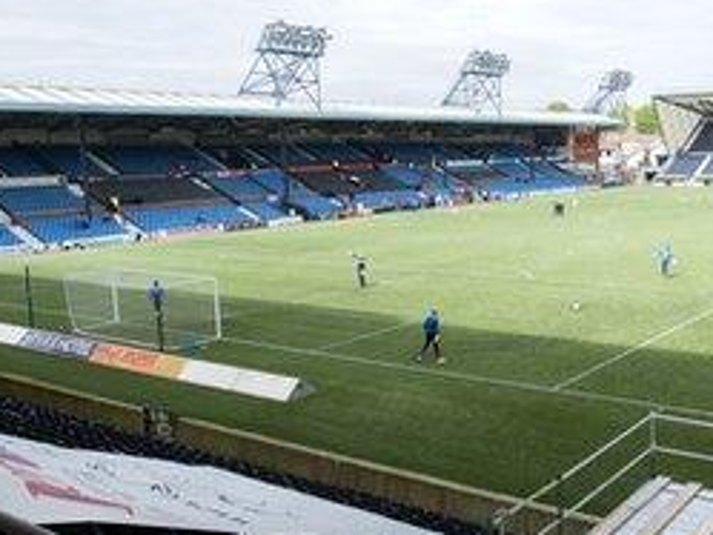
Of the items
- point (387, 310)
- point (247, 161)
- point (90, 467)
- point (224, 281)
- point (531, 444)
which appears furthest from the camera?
point (247, 161)

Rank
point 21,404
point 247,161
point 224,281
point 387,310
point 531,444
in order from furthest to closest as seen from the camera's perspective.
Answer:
point 247,161
point 224,281
point 387,310
point 21,404
point 531,444

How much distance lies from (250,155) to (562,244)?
34745mm

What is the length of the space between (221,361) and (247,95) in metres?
55.3

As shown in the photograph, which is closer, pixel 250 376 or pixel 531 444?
pixel 531 444

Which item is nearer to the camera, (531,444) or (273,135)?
(531,444)

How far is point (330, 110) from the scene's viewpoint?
66710mm

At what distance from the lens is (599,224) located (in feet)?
155

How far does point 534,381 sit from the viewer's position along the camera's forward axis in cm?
1853

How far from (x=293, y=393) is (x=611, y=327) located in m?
8.79

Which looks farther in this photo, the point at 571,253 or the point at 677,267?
the point at 571,253

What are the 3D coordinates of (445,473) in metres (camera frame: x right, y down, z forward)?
(1.40, 3.12, 14.09)

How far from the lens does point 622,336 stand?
71.7ft

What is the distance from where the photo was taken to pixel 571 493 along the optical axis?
42.2ft

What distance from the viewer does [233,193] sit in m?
62.9

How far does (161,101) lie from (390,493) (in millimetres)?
50647

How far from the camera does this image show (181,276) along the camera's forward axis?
36326 millimetres

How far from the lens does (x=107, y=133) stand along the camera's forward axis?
63.9 m

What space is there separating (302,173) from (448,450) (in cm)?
5493

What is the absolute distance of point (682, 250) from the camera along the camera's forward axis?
3539 centimetres

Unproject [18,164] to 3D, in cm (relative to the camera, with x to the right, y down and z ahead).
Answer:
(-1939, -631, 5952)

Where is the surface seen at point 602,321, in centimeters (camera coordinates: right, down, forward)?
(654, 148, 2360)

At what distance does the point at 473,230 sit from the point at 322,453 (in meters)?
33.9
